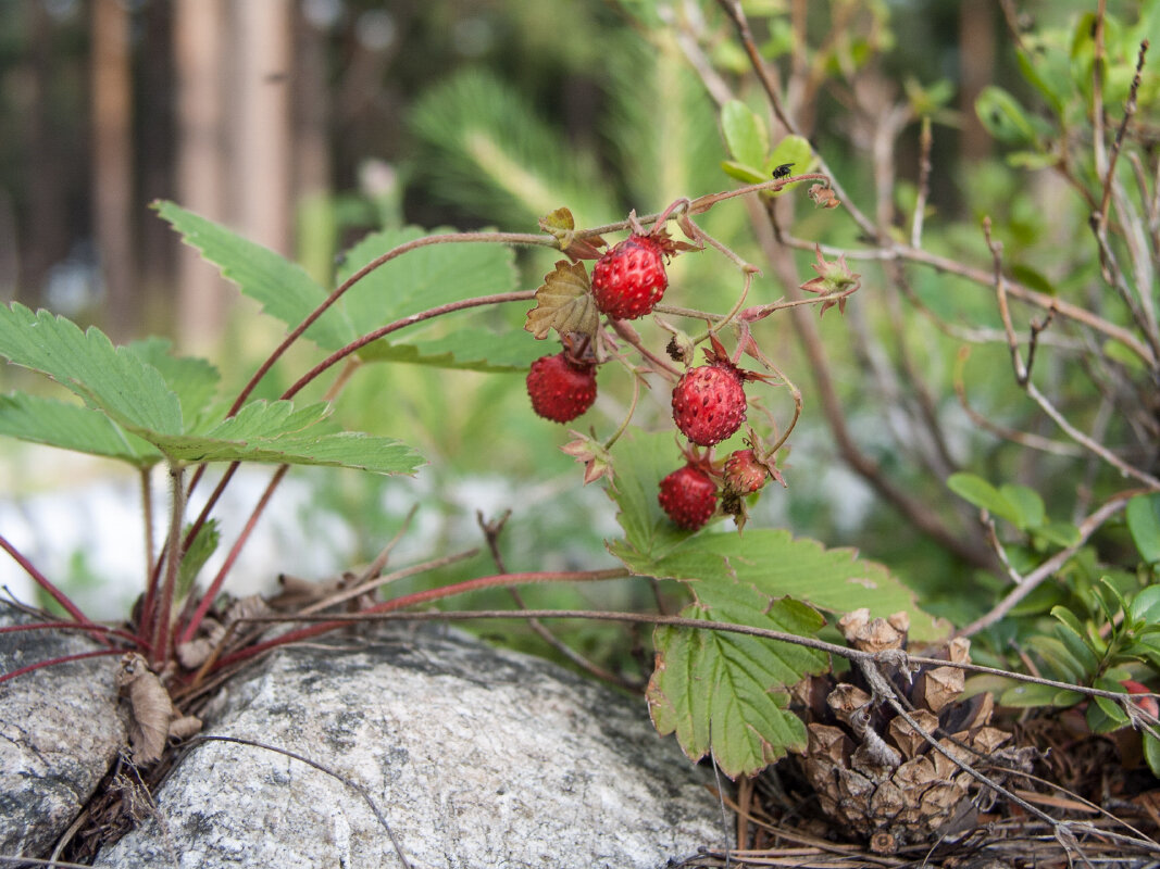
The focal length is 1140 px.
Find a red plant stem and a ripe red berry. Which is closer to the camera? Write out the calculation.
Red plant stem: pixel (423, 600), depth ≈ 19.6 cm
Ripe red berry: pixel (630, 277), depth ≈ 15.4 cm
Comparison: 15.4 < 19.6
Closer to the camera: ripe red berry
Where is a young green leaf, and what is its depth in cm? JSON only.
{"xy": [744, 551], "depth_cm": 19.5}
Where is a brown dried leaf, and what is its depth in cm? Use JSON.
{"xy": [145, 708], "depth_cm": 18.4}
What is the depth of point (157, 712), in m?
0.183
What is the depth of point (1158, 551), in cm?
19.7
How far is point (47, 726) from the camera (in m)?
0.177
